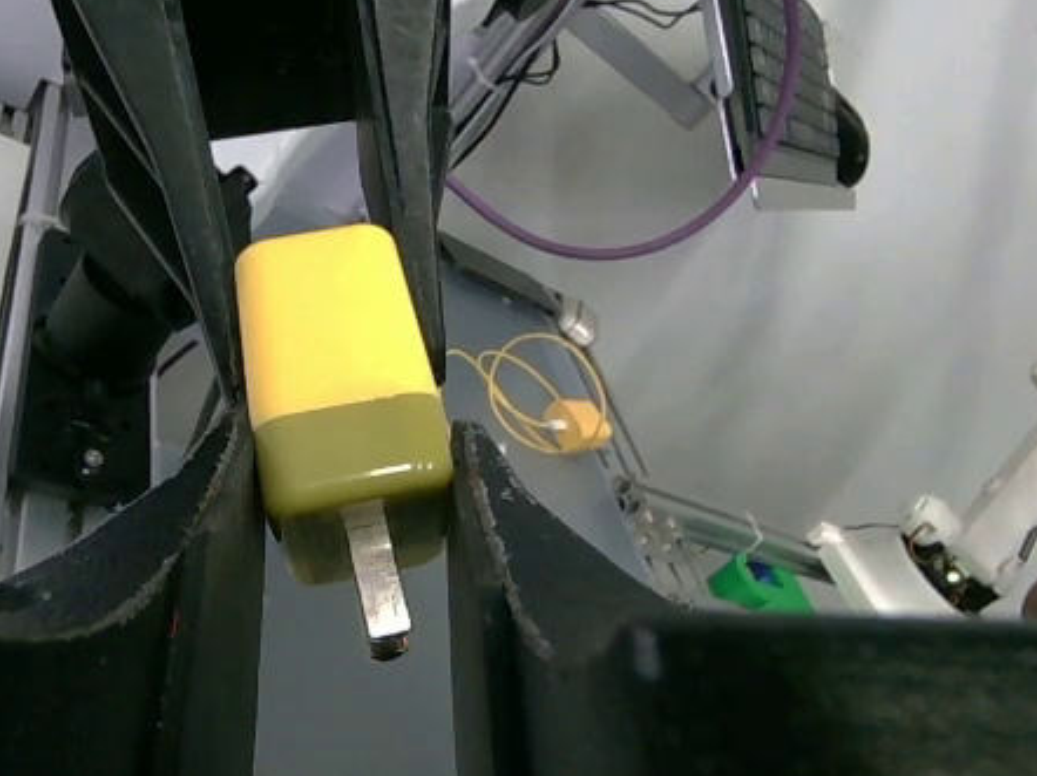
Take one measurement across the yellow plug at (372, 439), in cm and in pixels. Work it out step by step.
Real size: about 2.5 cm
Endpoints: (258, 456), (446, 429)
Size in the image = sqrt((446 - 258)^2 + (456 - 429)^2) = 190 px
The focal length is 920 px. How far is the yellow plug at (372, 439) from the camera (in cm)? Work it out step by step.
Depth = focal length * real size / size in the image = 920 * 2.5 / 190 = 12.1 cm
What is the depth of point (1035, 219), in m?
1.06
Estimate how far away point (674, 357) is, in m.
1.12
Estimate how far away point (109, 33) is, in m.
0.14
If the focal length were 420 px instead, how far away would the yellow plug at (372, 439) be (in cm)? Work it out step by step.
Depth = focal length * real size / size in the image = 420 * 2.5 / 190 = 5.5 cm
